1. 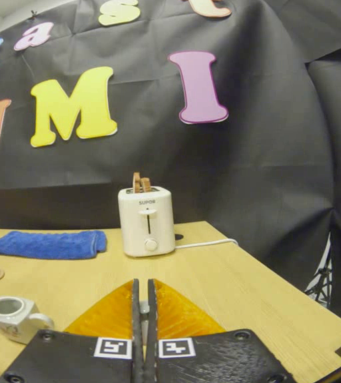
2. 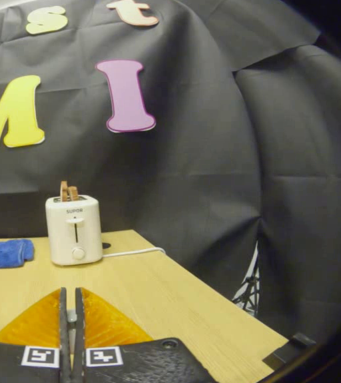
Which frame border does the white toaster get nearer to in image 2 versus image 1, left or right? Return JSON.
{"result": "left"}

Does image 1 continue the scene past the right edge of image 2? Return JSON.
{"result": "no"}

